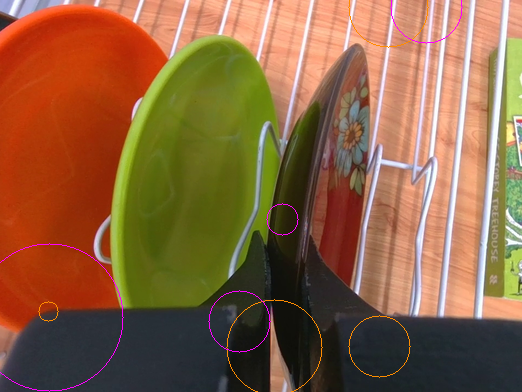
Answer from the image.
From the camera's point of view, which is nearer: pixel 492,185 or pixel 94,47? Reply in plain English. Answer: Pixel 94,47.
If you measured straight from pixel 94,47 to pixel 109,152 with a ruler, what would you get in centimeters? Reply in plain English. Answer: Roughly 4.9 cm.
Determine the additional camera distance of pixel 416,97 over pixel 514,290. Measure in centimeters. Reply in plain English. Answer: About 5.4 cm further away.
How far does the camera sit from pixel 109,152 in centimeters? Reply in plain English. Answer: About 18.0 cm from the camera.
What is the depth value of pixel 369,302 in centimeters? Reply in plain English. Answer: It's about 24.1 cm away.
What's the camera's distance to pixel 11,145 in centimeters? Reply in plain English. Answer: 13.4 cm from the camera.
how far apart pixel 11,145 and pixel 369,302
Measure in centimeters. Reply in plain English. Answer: My estimate is 21.7 cm.
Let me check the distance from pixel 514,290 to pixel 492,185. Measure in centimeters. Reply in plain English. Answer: My estimate is 7.7 cm.
